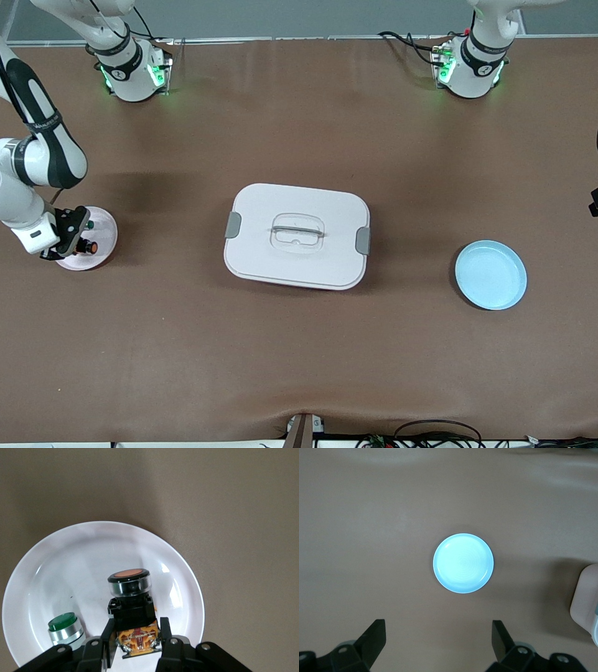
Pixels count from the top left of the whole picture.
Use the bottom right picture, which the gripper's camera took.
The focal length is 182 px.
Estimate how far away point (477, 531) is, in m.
0.57
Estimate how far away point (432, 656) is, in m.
0.61
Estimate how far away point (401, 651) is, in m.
0.62
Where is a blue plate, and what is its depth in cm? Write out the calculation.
Location: (463, 563)
Edges: (432, 563), (493, 563)
Size in pixels = 493 - 432 = 61 px
Real size ≈ 18.9 cm
Distance from the camera = focal length * real size / size in pixels = 182 * 18.9 / 61 = 56.4 cm
